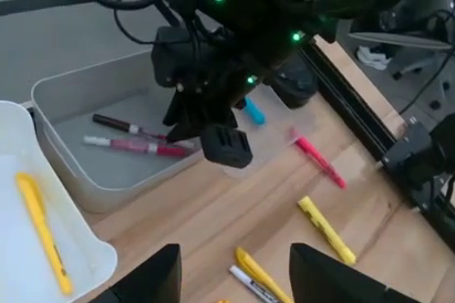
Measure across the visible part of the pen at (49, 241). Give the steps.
Real size: about 13.7 cm
Edge pixels: (22, 173), (70, 293)
Size in pixels = sqrt((70 - 22)^2 + (293 - 173)^2) = 129 px
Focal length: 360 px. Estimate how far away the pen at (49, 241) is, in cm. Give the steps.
Distance from the camera = focal length * real size / size in pixels = 360 * 13.7 / 129 = 38.2 cm
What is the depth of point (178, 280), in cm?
9.9
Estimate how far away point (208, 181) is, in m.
0.492
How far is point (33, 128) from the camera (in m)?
0.343
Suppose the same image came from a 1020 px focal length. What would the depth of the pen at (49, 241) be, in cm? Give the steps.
Distance from the camera = focal length * real size / size in pixels = 1020 * 13.7 / 129 = 108.3 cm
